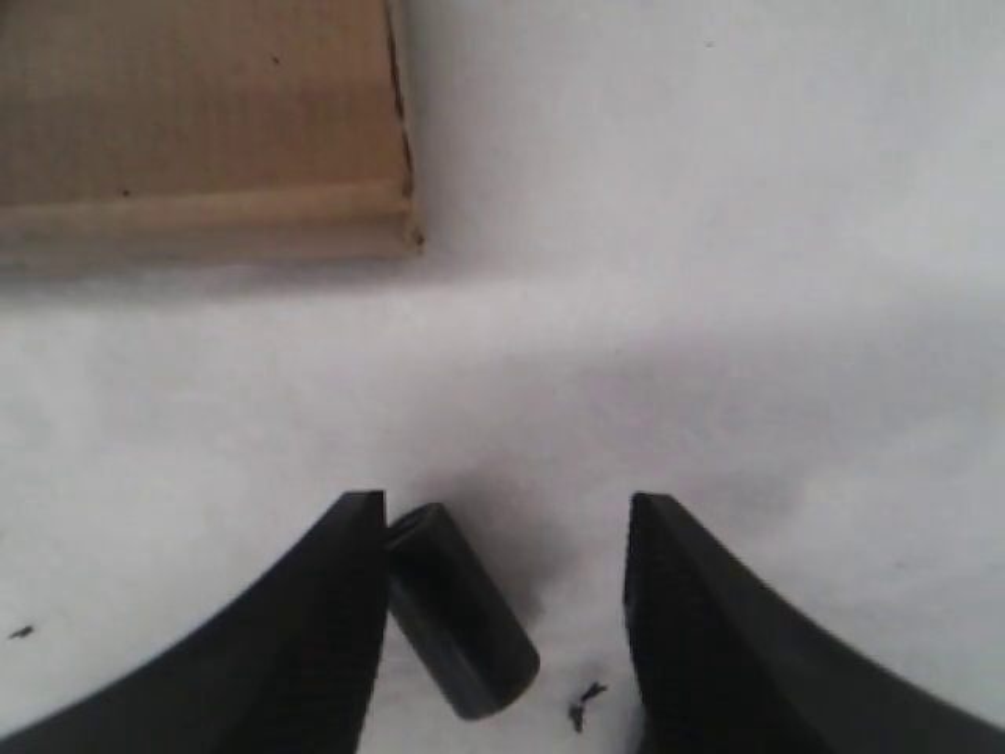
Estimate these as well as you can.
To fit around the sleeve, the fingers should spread 17 millimetres.
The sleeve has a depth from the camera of 127 millimetres.
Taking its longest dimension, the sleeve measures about 35 millimetres.
